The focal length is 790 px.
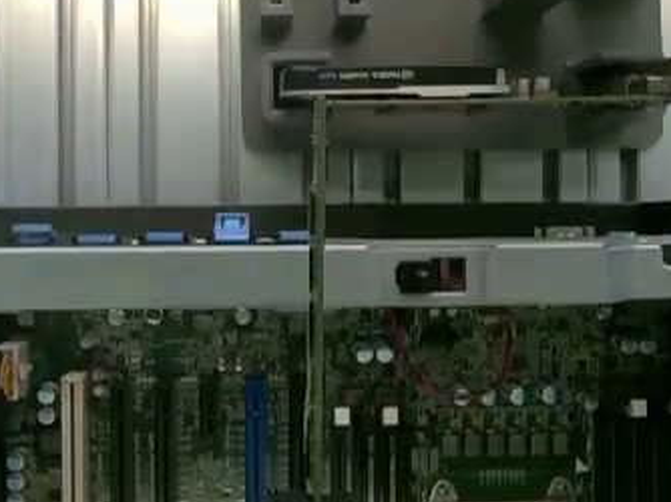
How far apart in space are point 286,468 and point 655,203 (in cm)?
21.2

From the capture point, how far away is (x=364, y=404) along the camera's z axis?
0.370 metres

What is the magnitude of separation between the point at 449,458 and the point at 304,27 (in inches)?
8.50

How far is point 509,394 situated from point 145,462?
0.562 feet

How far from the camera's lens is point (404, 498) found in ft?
1.233

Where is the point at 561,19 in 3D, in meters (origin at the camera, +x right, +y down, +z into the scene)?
(0.110, -0.114, 0.393)

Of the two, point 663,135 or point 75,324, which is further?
point 663,135

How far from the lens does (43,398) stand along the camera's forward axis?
0.351 m

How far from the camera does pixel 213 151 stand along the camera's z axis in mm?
381

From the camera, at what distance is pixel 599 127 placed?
0.399 meters

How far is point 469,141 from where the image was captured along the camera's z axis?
39.3cm

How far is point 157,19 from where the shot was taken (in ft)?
1.237

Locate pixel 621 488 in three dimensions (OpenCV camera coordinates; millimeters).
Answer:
(134, 112, 387)

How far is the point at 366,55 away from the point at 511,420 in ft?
0.612

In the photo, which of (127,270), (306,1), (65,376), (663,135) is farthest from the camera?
(663,135)

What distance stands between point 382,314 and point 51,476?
170 mm

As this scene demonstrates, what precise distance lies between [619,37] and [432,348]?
0.179 meters

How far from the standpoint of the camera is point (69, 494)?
34.9cm

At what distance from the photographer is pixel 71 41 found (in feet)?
1.222

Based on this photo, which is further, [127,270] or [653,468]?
[653,468]

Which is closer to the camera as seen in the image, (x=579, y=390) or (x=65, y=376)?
(x=65, y=376)

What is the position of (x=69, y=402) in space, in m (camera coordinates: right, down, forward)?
(-0.119, 0.068, 0.347)

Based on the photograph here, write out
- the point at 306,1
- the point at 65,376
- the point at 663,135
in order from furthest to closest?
the point at 663,135, the point at 306,1, the point at 65,376
